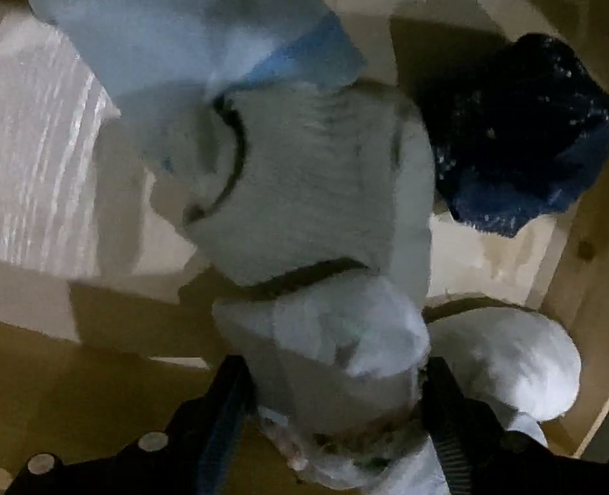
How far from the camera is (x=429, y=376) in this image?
0.333ft

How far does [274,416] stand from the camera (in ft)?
0.340

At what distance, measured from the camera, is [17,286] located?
95mm

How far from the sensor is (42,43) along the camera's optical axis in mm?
77

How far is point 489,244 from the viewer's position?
0.492 ft

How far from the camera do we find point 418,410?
0.097 metres

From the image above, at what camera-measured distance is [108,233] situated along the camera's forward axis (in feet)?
0.331

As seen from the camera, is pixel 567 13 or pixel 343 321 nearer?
pixel 343 321

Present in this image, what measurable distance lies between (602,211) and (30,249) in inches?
9.11

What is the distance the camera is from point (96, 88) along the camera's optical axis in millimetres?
86

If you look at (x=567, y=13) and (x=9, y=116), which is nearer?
(x=9, y=116)

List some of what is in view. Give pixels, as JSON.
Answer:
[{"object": "bunched pale-blue underwear garment", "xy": [334, 367]}]

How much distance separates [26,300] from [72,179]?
4.1 cm

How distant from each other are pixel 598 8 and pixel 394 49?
130 millimetres

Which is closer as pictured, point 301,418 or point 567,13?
point 301,418

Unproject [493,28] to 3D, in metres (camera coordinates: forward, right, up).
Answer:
(0.118, 0.068, 0.082)

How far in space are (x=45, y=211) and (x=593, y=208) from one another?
223 mm

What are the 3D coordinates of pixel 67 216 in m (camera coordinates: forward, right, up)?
(0.094, -0.064, 0.008)
